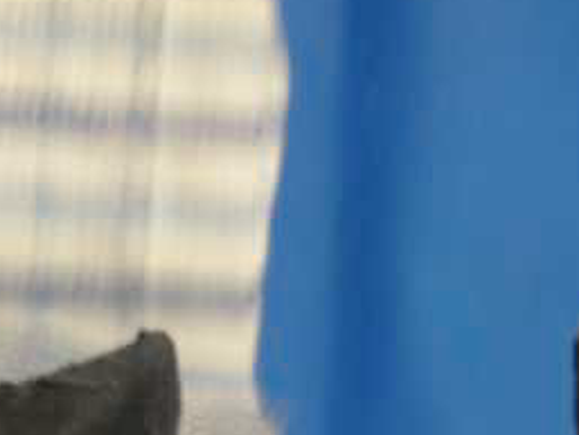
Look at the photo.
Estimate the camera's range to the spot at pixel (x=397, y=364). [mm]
233 millimetres from the camera.
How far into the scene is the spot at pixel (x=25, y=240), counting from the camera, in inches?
Estimated at 8.7 inches.
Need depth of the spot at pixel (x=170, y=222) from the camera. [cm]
The camera is 22.8 centimetres from the spot at pixel (x=170, y=222).
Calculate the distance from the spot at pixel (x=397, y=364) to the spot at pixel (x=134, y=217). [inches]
About 1.9 inches, straight-line.
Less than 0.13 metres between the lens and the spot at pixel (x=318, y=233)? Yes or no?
no
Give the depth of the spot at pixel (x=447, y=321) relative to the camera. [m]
The spot at pixel (x=447, y=321) sits about 0.236 metres away.
